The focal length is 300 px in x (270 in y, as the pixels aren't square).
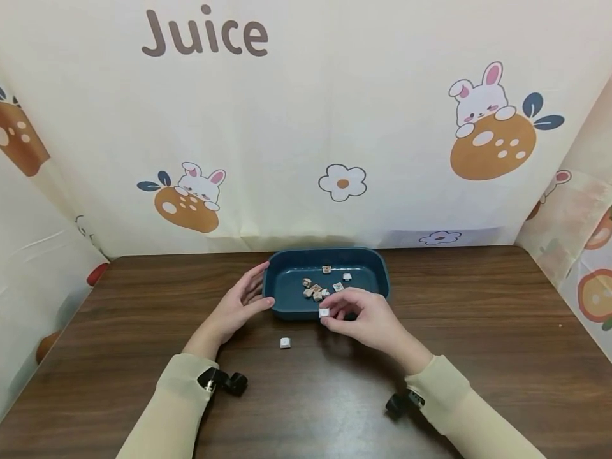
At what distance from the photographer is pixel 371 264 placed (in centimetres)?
62.9

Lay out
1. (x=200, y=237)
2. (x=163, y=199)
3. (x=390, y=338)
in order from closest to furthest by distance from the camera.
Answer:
(x=390, y=338) → (x=163, y=199) → (x=200, y=237)

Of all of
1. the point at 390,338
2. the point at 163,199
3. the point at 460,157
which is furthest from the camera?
the point at 163,199

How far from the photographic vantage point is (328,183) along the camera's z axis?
53.7 cm

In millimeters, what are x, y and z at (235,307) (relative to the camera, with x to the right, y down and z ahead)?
(-121, 151, 523)

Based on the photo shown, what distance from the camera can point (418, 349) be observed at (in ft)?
1.372

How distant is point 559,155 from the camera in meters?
0.491

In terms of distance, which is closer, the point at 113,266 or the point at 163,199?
the point at 163,199

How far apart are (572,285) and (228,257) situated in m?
0.737

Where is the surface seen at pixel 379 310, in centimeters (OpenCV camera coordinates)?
(11.2, 13.7, 44.5)

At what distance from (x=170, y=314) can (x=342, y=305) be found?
0.341 m

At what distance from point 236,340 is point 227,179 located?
32.8cm

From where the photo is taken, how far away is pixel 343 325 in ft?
1.475

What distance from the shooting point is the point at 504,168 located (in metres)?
0.501

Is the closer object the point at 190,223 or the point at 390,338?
the point at 390,338

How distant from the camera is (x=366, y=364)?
507 mm

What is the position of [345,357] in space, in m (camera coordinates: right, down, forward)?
(0.070, 0.251, 0.520)

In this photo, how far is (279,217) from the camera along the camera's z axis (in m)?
0.614

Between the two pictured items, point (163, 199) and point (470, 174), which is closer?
point (470, 174)

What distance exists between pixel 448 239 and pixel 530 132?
0.282m

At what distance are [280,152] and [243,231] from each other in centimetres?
23.4

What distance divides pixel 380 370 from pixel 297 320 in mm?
181

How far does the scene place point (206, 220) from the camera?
623 mm
